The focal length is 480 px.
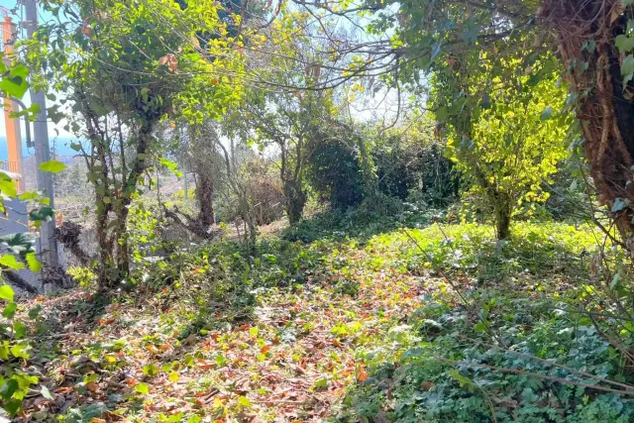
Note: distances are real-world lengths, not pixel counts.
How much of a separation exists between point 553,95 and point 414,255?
2.83 metres

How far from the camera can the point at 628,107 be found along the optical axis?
225cm

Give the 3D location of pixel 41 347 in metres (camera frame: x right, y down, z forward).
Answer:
(-2.32, 1.14, 4.05)

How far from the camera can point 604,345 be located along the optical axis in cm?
254

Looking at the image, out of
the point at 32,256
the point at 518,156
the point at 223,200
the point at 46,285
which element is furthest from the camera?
the point at 223,200

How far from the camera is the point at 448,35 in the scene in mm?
2645

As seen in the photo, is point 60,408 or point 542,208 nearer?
point 60,408

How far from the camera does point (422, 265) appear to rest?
5.71 meters

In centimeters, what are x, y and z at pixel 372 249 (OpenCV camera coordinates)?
(84, 56, 720)

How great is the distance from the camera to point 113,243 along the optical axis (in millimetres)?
5520

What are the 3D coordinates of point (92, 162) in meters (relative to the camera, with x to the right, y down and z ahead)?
(-2.42, -0.52, 5.19)

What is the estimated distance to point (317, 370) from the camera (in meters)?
3.40

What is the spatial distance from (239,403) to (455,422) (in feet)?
4.22

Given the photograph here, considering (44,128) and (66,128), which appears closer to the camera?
(66,128)

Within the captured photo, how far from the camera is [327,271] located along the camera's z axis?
6.07m

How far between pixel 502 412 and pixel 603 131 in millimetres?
1434

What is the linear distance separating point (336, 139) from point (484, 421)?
955 centimetres

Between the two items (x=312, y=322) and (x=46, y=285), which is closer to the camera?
(x=312, y=322)

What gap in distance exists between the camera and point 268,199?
13070mm

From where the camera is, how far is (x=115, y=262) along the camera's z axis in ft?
18.3

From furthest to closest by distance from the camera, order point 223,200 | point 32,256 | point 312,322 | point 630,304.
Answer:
point 223,200 → point 312,322 → point 630,304 → point 32,256

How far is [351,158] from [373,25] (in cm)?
822

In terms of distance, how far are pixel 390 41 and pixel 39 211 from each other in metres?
2.30
